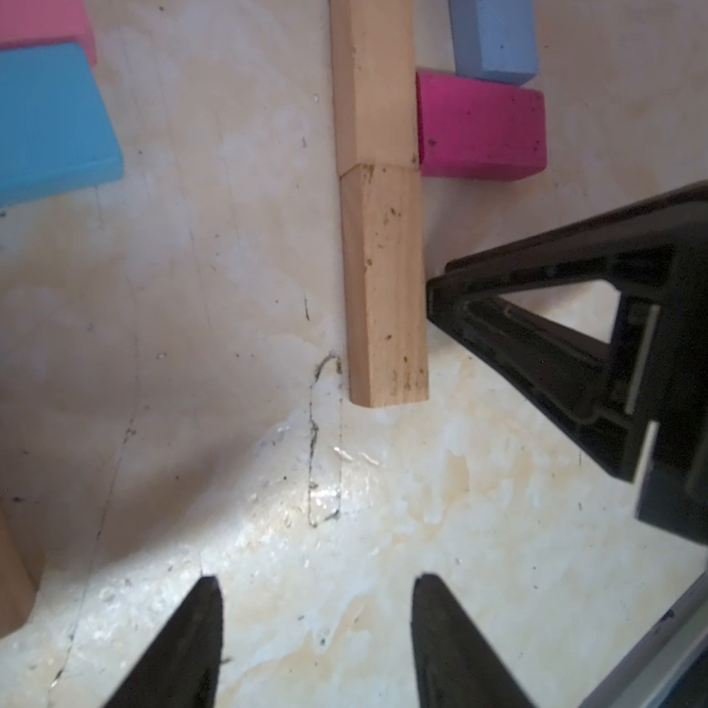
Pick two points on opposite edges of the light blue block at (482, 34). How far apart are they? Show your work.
True size ~ 3.1 cm
Opposite edges: (452, 37), (534, 30)
Size in pixels = sqrt((534 - 452)**2 + (37 - 30)**2) = 82 px
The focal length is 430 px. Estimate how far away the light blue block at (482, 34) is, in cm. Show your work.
Distance from the camera = focal length * true size / size in pixels = 430 * 3.1 / 82 = 16.3 cm
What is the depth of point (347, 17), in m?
0.138
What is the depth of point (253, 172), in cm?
13.8
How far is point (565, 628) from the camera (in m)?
0.203
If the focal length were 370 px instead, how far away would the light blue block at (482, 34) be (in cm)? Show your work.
Distance from the camera = focal length * true size / size in pixels = 370 * 3.1 / 82 = 14.0 cm
